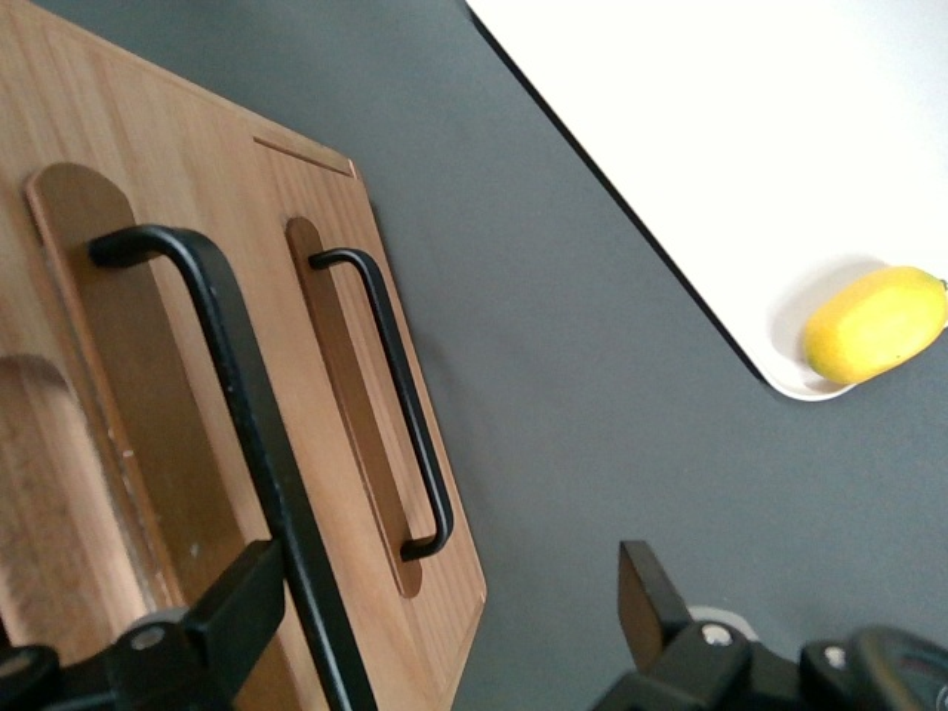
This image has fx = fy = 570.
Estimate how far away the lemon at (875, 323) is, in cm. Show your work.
Real size ≈ 5.2 cm
Endpoints: (854, 283), (898, 364)
Apparent size = √((898 - 854)² + (364 - 283)²) = 92 px
Depth = focal length · real size / apparent size = 570 · 5.2 / 92 = 32.2 cm
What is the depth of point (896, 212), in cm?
34.8
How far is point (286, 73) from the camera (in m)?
0.413
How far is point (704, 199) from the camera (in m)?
0.367
